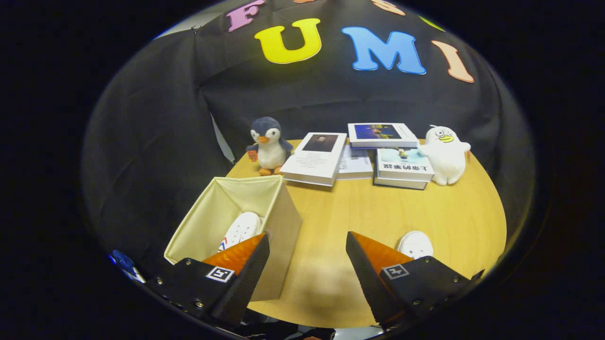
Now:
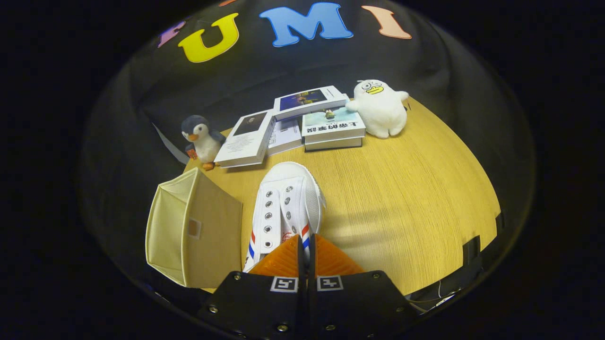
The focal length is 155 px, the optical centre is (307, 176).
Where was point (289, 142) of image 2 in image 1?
[361, 172]
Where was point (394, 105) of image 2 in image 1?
[459, 156]
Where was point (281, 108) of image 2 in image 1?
[358, 137]
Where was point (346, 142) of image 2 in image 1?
[413, 184]
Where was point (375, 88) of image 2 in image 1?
[447, 136]
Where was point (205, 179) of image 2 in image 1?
[285, 191]
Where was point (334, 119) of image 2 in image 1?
[407, 160]
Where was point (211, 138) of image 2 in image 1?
[280, 146]
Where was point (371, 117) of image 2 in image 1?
[438, 164]
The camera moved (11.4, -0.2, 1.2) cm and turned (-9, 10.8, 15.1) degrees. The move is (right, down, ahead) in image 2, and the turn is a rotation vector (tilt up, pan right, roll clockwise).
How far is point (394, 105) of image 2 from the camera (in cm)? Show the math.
In image 1: (459, 156)
Lens distortion: too large to triangulate
Depth by eye: about 33.3 cm
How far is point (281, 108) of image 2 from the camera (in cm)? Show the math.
In image 1: (358, 137)
Lens distortion: too large to triangulate
Depth by eye: about 46.6 cm
